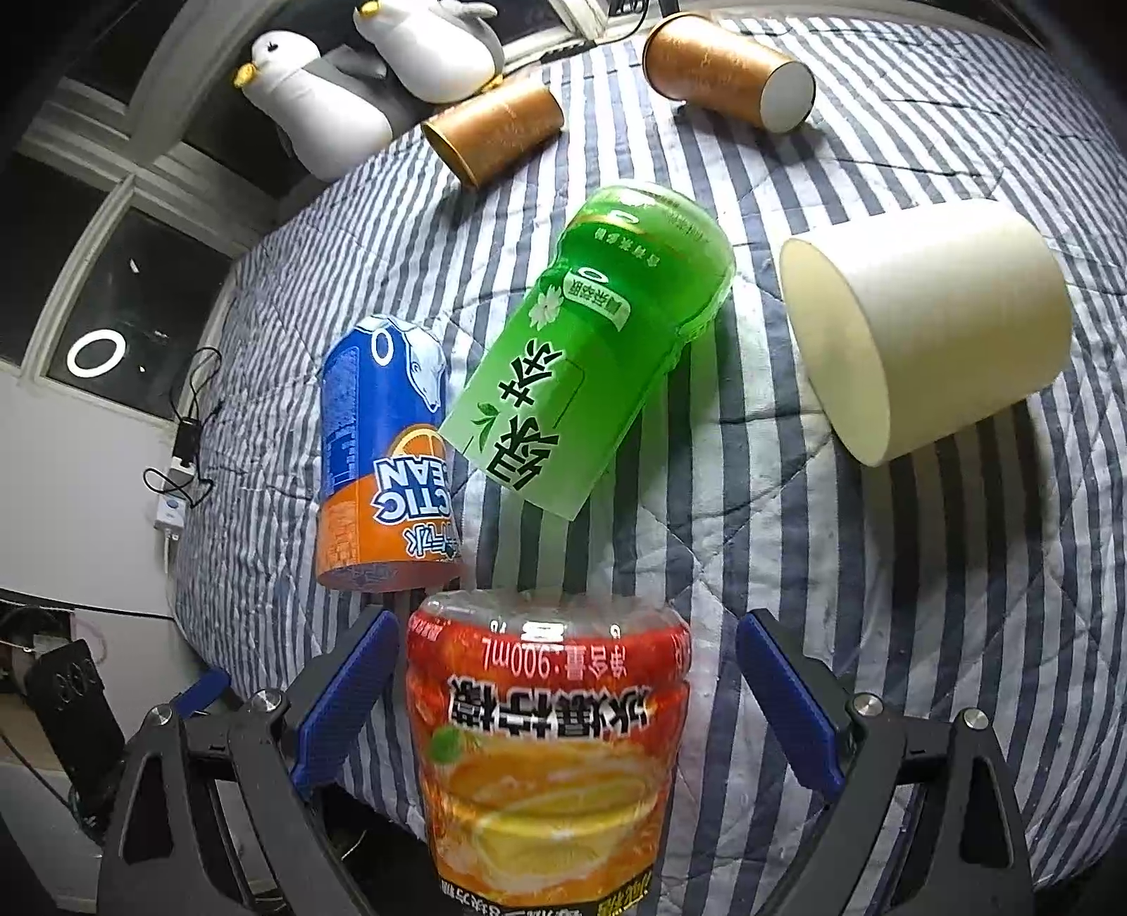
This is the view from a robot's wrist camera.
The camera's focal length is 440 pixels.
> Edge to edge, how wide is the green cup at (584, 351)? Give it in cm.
About 5.6 centimetres.
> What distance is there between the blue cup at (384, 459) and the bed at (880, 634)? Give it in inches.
Just about 7.8 inches.
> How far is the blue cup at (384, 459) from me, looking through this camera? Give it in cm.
It's 16.4 centimetres away.
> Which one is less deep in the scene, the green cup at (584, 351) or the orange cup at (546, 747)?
The orange cup is nearer the lens.
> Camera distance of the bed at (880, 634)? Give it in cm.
Its depth is about 11.7 centimetres.
